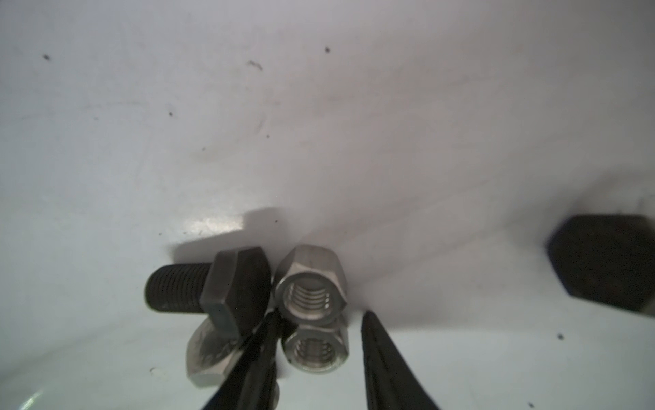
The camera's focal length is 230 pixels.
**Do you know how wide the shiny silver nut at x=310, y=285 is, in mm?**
25 millimeters

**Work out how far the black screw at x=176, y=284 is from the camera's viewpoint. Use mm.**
77 millimeters

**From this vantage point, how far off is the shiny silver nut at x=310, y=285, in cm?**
8.0 centimeters

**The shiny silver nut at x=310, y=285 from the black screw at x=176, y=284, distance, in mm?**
45 millimeters

